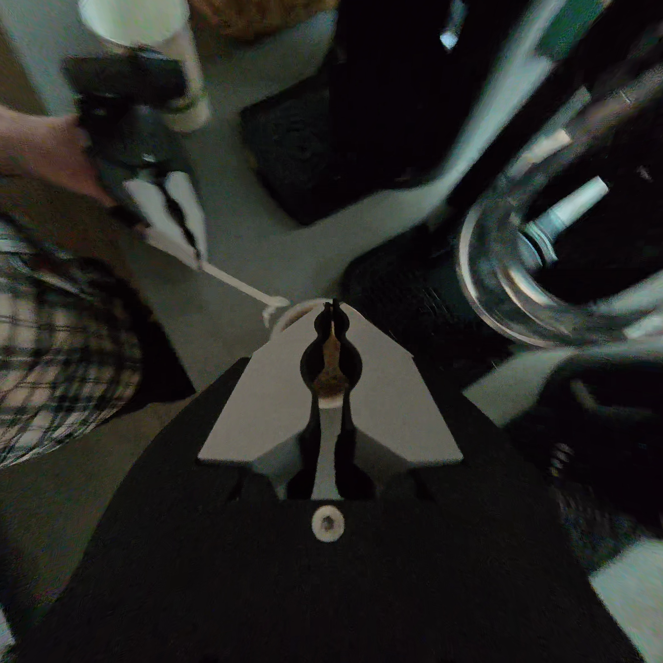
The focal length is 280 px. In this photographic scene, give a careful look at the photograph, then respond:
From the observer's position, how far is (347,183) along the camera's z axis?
1.171 ft

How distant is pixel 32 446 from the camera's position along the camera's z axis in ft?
1.226

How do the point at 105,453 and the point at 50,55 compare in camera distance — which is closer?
the point at 50,55

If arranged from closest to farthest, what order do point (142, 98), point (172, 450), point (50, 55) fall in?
point (172, 450) → point (142, 98) → point (50, 55)

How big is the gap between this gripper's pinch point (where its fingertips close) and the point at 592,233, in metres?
0.112

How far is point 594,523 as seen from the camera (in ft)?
1.029

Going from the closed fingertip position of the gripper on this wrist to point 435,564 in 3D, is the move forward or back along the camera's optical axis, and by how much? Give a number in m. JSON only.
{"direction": "back", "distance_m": 0.108}

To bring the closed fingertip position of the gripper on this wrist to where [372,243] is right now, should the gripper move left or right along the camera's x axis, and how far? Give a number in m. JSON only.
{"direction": "right", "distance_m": 0.053}

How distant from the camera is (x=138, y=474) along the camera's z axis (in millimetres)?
60

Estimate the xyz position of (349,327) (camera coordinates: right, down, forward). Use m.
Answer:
(0.007, -0.002, 0.112)

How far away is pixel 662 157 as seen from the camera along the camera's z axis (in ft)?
0.290

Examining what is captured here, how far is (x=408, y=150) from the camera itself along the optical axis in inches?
13.75

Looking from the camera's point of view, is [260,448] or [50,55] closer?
[260,448]

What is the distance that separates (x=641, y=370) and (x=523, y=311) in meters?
0.289

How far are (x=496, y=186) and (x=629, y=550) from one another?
482mm

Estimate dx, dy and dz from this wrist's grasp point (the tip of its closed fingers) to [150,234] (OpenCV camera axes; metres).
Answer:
(-0.183, -0.083, 0.129)

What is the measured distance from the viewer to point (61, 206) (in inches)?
55.67

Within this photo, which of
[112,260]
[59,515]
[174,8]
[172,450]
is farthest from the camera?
[112,260]

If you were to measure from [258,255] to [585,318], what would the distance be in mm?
325

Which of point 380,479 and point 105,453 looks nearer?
point 380,479

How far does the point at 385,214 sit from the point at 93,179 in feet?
1.033

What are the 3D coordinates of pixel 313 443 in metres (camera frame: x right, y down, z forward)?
(-0.005, 0.030, 0.075)

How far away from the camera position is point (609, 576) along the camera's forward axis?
324 millimetres

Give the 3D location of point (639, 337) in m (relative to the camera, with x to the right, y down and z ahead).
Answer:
(0.114, 0.002, 0.104)

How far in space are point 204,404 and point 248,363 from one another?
1.9 centimetres

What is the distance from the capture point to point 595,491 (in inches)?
12.55

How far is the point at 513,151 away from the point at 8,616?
6.400 ft
